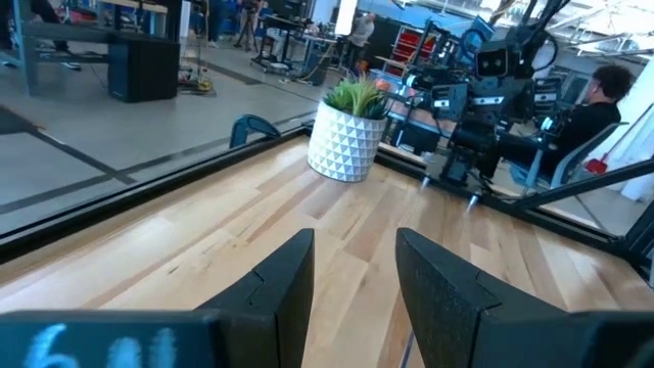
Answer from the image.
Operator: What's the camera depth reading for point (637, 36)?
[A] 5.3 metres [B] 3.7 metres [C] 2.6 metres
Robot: B
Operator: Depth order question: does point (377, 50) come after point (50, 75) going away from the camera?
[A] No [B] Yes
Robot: B
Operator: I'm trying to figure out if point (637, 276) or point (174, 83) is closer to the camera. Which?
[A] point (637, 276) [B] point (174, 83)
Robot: A
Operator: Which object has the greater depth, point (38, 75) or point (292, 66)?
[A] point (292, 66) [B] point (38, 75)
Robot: A
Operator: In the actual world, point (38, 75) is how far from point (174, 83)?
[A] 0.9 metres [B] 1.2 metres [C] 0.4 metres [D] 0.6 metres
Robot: B
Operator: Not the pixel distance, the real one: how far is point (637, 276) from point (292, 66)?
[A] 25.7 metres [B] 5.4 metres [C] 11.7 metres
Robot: B
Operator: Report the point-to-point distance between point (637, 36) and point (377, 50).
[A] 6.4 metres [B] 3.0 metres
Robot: B
